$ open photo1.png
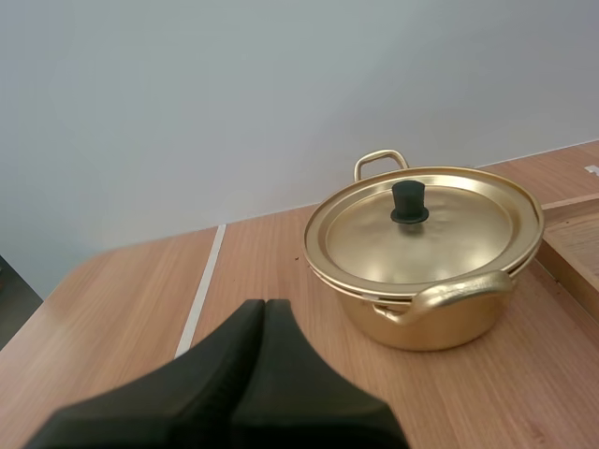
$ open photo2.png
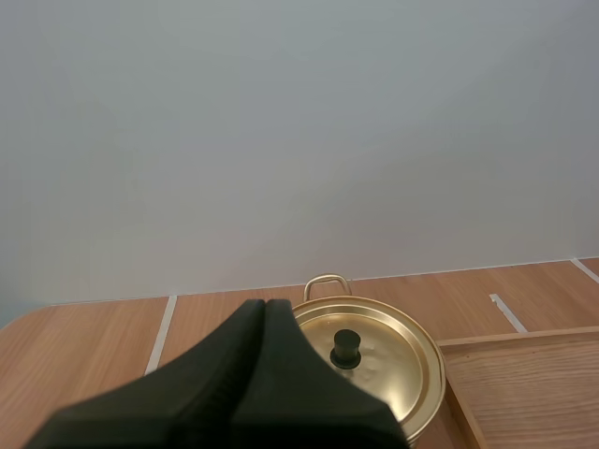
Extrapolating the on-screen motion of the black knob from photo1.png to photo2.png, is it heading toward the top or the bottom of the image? the bottom
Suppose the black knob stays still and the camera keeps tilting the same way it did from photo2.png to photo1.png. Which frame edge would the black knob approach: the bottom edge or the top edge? the top edge
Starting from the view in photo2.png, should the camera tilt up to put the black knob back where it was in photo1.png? no
